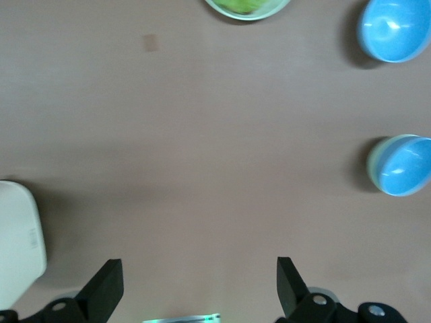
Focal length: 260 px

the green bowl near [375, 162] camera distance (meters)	0.54
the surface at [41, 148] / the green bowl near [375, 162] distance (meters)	0.69
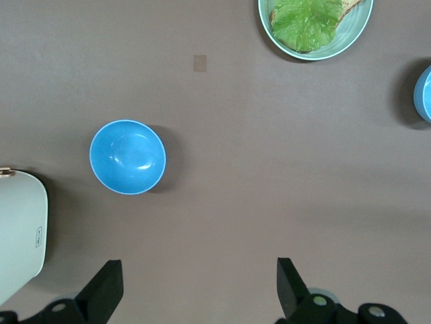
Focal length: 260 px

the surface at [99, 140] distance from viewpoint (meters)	0.47
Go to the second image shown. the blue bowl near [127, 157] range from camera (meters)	0.51
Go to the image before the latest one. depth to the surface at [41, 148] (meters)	0.52
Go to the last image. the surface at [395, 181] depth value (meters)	0.53
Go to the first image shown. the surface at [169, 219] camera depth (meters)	0.58
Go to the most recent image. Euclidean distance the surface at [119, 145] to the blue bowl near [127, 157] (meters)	0.03
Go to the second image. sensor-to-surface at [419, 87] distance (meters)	0.47
